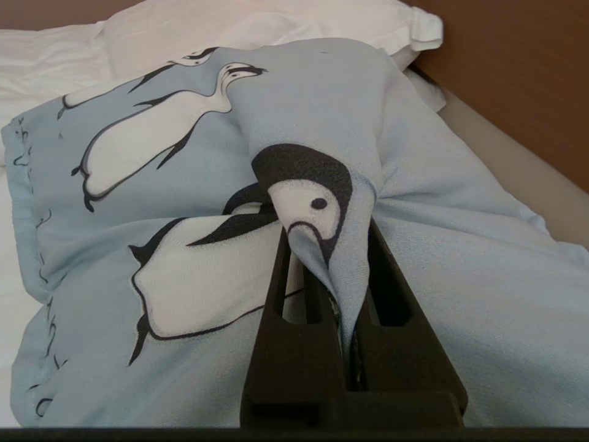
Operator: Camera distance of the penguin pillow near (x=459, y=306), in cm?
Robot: 12.1 centimetres
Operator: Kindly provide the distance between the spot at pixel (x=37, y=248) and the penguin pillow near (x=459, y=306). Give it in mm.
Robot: 213 millimetres
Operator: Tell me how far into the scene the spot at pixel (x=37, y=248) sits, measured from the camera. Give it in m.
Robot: 0.215 metres
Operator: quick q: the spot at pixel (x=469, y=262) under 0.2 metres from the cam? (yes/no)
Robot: yes
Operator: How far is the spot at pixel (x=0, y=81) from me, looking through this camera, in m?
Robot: 1.022 metres
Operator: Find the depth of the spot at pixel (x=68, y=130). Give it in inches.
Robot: 9.7 inches
